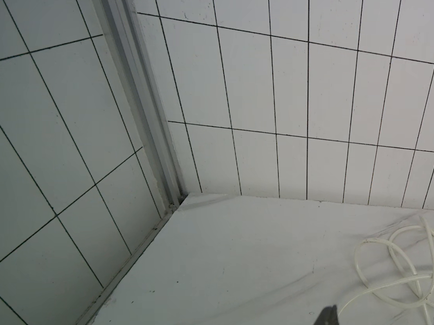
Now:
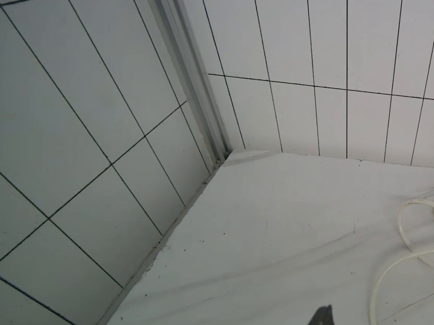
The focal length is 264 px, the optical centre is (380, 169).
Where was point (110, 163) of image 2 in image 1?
[55, 215]
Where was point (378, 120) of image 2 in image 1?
[337, 164]
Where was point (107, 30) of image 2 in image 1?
[67, 85]
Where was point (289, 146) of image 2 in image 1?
[248, 189]
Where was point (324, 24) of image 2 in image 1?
[287, 82]
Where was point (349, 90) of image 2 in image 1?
[309, 137]
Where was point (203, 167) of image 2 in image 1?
[155, 212]
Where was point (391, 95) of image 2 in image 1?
[348, 143]
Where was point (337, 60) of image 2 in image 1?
[298, 112]
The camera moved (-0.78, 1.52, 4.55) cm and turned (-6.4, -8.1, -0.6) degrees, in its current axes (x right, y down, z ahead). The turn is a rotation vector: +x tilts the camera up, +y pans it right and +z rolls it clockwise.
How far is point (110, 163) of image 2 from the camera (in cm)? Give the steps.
In image 1: (55, 215)
Lens distortion: small
With the camera's turn undone = (55, 215) rotated by (6.4, 8.1, 0.6) degrees = (138, 178)
Parallax in x = 138 - 110 = 28 px
Pixels from centre = 138 - 380 = -242 px
Depth = (focal length * move right - pixels from centre * move ahead) / parallax = (264 * (-0.78) - (-242) * 4.55) / 28 = (-205.92 - (-1101.1)) / 28 = 895.18 / 28 = 32.0 cm
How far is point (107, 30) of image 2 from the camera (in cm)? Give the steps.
In image 1: (67, 85)
Lens distortion: small, but non-square pixels can throw off triangulation
Depth: about 30.3 cm
